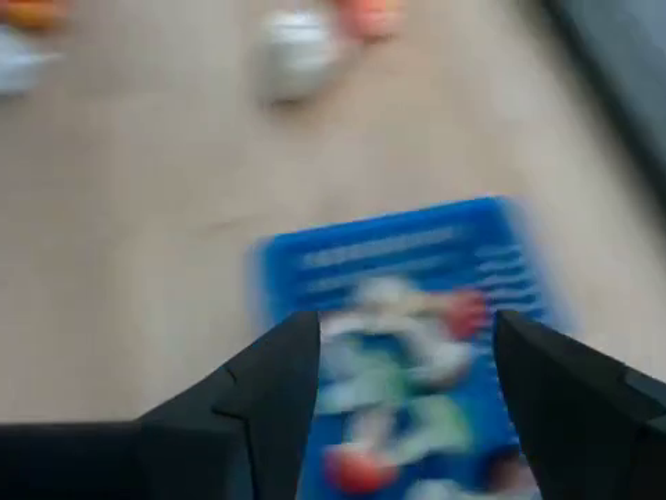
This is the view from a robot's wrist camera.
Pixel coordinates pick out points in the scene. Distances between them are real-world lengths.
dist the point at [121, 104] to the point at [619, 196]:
30.7 centimetres
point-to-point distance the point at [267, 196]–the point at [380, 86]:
10.7 centimetres
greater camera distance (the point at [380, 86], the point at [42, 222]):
the point at [380, 86]
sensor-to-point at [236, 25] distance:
30.2 centimetres
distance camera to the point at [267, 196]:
25.5 centimetres
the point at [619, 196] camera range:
26.5 centimetres
